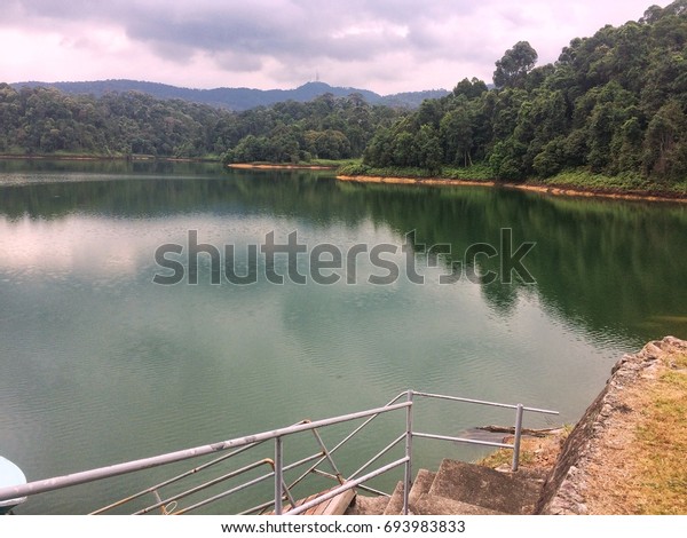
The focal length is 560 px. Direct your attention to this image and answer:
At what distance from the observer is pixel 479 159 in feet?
231

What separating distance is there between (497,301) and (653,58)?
44886mm

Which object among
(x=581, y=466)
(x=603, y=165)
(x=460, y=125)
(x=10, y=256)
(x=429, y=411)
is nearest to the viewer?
(x=581, y=466)

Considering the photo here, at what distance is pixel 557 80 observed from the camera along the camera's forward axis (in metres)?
61.9

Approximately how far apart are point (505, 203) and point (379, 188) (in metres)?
19.5

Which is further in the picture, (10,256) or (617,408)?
(10,256)

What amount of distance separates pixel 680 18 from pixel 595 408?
62581 mm

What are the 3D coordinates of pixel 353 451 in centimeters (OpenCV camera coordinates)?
(17, 312, 956)

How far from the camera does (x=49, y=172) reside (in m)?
75.5

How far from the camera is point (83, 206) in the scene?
42062 millimetres

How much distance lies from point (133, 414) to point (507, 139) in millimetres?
60035

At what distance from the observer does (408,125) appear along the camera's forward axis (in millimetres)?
75938

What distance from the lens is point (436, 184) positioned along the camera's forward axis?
67.4 meters

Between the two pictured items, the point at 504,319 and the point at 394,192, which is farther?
the point at 394,192

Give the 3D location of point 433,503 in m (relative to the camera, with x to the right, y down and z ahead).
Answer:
(0.80, 2.07, 4.95)

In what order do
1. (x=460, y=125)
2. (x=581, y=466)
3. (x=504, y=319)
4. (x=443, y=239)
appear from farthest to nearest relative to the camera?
(x=460, y=125) > (x=443, y=239) > (x=504, y=319) > (x=581, y=466)

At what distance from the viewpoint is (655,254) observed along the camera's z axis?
27156mm

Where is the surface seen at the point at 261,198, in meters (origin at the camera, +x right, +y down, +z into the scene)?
(-7.60, -6.54, 51.97)

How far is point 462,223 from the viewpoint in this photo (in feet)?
123

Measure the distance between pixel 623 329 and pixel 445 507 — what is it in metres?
13.3

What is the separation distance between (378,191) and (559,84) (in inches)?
938

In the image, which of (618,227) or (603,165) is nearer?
(618,227)

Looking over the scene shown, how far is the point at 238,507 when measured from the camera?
26.2 feet
